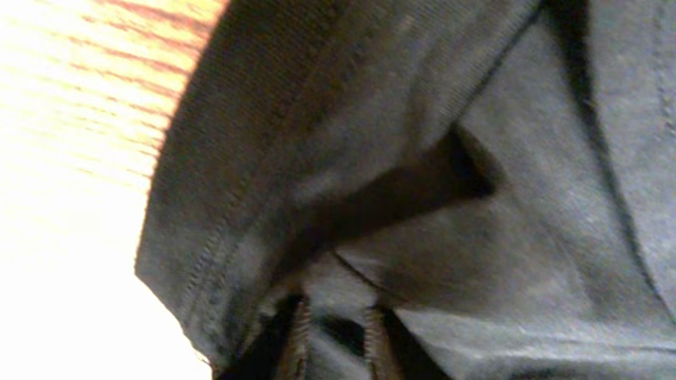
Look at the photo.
Prompt: Can you tell how far the spot at pixel column 171, row 228 is from the camera? Give it in millimetres.
Response: 98

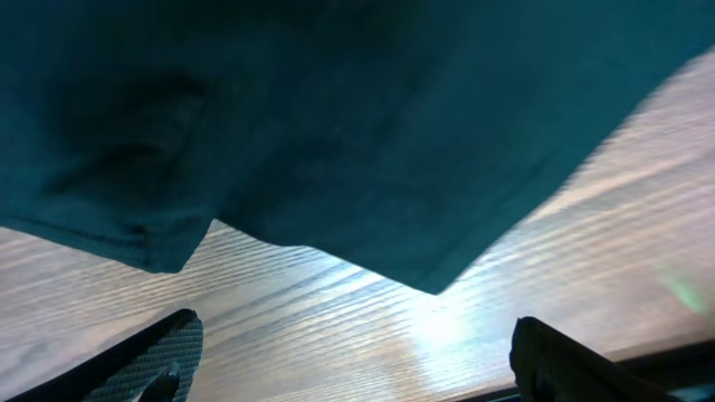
Prompt: Can you tell how far the spot at pixel column 143, row 145 is from the camera? Give it in millimetres.
Response: 124

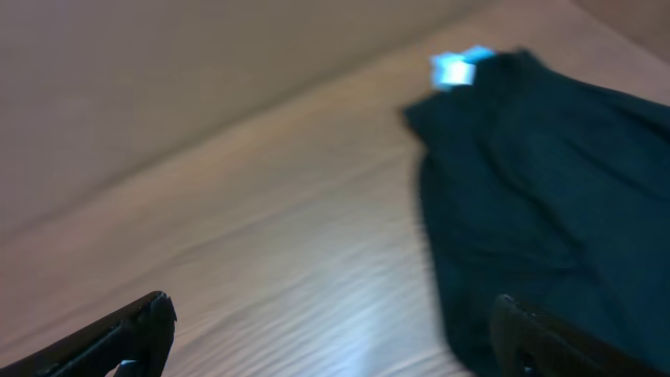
Prompt: Can you tell how far the spot at pixel column 238, row 359 is from the camera? Give it in millimetres.
Response: 348

